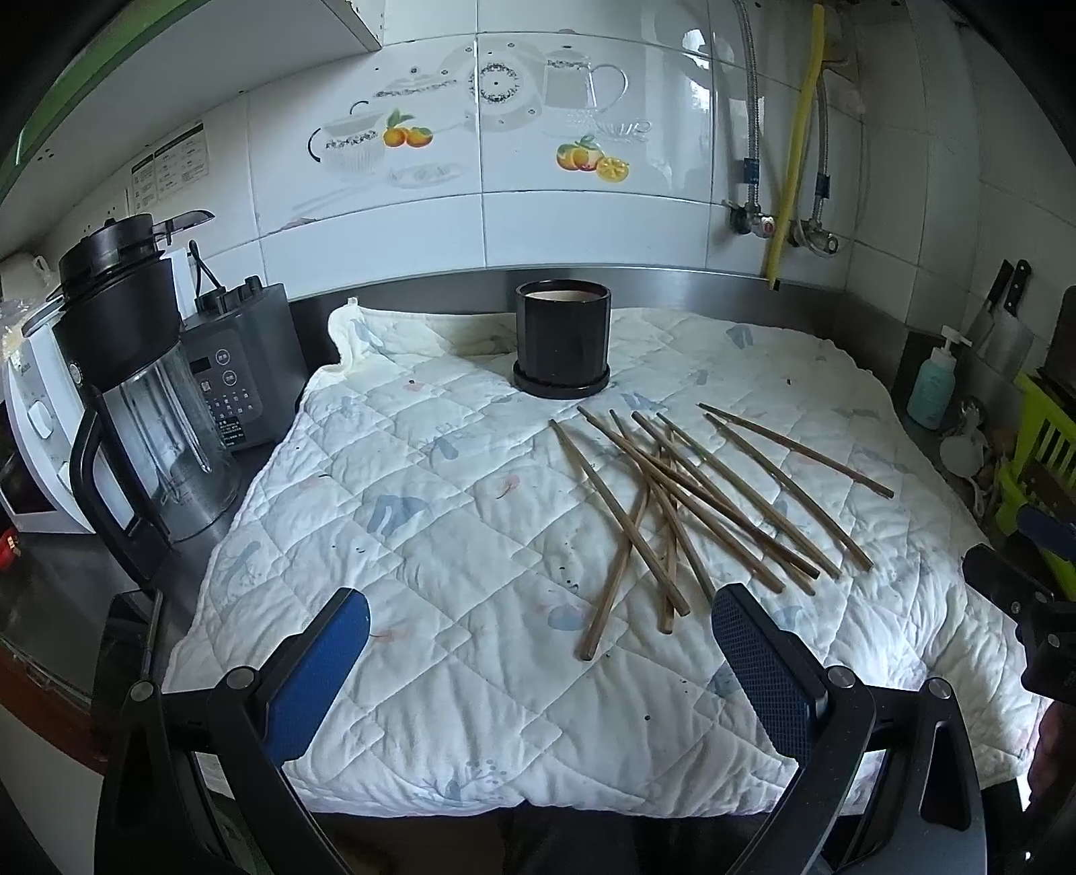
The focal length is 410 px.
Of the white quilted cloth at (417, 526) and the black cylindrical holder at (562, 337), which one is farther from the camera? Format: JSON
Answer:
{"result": "black cylindrical holder"}
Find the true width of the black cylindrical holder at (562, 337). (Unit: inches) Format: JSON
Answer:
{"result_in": 3.9}
